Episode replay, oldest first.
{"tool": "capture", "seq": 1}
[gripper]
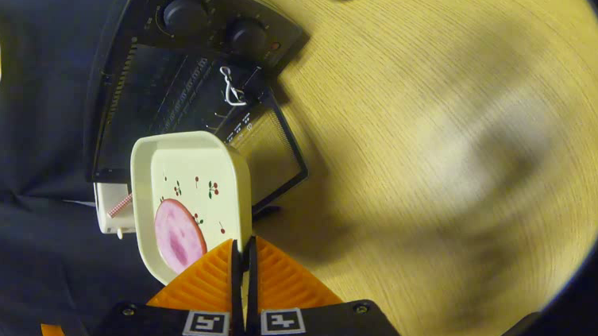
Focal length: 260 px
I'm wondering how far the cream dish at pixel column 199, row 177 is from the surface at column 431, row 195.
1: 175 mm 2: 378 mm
1: 175 mm
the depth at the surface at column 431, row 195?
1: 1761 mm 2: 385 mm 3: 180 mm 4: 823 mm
3: 180 mm
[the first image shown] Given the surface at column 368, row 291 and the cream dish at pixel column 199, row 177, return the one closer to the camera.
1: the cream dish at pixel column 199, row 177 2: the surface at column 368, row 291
1: the cream dish at pixel column 199, row 177
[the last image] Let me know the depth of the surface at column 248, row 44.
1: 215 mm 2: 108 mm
1: 215 mm
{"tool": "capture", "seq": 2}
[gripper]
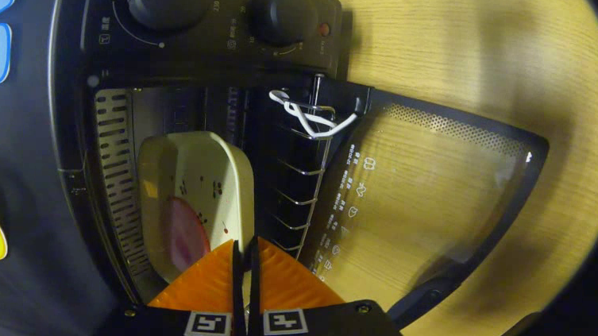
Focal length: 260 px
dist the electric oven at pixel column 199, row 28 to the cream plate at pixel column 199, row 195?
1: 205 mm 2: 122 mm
2: 122 mm
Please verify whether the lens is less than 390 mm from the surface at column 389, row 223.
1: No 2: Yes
2: Yes
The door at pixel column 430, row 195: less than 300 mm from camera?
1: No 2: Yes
2: Yes
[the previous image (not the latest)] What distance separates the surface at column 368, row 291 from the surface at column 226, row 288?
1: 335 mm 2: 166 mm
2: 166 mm
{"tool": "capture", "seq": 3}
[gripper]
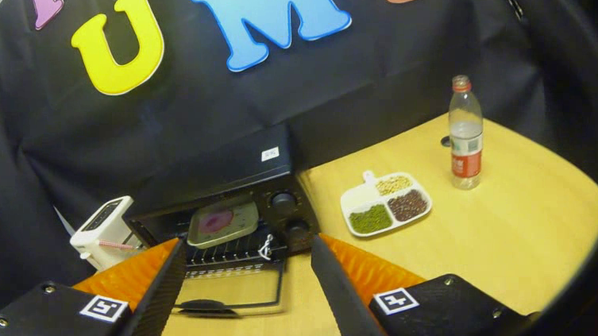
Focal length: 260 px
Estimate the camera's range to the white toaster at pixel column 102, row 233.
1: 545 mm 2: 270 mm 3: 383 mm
3: 383 mm
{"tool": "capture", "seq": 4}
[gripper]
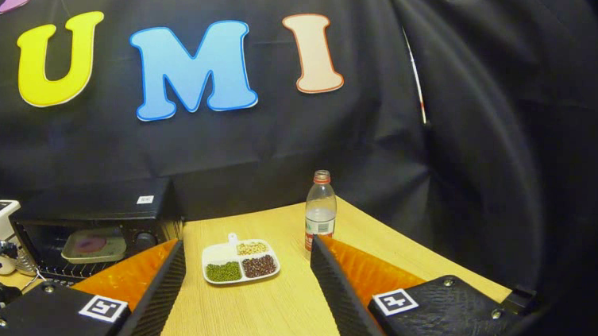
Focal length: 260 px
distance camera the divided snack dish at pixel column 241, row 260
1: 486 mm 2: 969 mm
1: 486 mm
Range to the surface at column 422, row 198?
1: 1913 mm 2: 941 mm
2: 941 mm
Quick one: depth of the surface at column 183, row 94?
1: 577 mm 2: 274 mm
1: 577 mm
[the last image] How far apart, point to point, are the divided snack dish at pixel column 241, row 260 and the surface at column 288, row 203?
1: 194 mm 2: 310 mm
2: 310 mm
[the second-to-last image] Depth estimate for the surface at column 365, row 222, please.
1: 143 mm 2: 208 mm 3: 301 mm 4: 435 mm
4: 435 mm
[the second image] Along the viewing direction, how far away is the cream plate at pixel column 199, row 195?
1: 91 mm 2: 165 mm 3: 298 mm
2: 165 mm
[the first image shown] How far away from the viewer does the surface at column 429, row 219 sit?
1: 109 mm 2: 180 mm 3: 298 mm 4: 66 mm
2: 180 mm
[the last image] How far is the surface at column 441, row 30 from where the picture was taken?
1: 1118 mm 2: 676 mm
2: 676 mm
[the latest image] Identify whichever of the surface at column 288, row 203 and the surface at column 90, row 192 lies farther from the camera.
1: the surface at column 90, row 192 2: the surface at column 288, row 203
2: the surface at column 288, row 203
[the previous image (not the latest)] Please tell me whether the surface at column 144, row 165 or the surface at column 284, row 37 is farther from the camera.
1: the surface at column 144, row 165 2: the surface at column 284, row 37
1: the surface at column 144, row 165
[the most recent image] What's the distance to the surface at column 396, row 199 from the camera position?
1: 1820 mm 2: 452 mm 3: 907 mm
3: 907 mm
